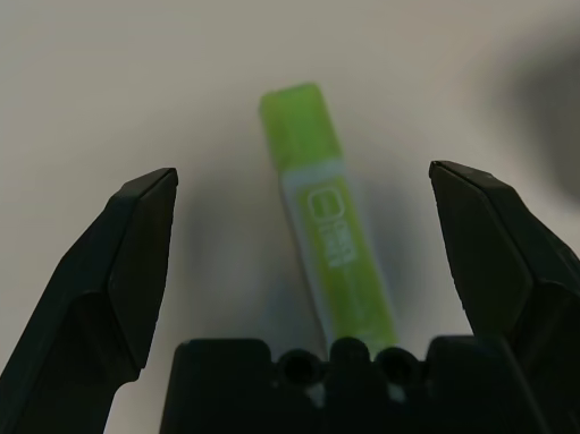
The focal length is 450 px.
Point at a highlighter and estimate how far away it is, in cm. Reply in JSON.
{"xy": [327, 229], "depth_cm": 15.5}
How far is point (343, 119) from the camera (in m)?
0.180
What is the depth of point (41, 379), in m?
0.063
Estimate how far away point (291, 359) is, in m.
0.061
